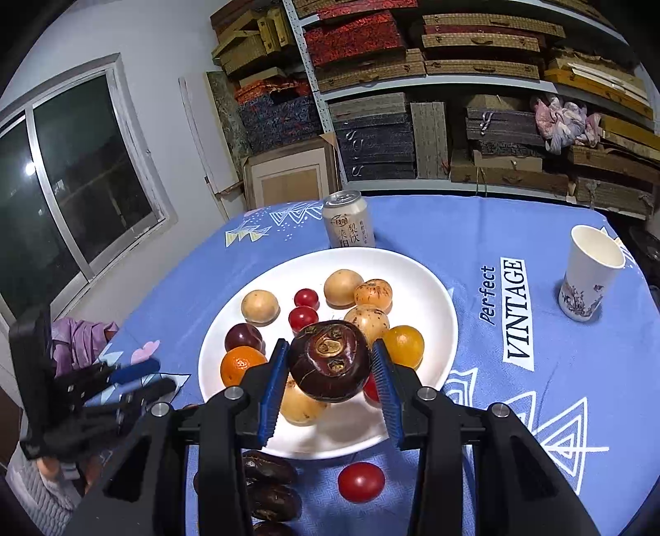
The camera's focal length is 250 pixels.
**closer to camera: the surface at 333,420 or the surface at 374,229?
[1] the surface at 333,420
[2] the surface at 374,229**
1

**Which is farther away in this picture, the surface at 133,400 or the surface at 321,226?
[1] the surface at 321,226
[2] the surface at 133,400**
1

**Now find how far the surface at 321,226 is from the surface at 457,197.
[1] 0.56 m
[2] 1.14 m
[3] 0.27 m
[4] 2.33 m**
3

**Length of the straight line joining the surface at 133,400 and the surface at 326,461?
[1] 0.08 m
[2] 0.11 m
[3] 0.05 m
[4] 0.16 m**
4

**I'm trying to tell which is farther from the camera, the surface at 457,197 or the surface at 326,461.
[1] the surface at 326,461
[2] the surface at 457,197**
2

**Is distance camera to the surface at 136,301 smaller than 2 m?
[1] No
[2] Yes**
2

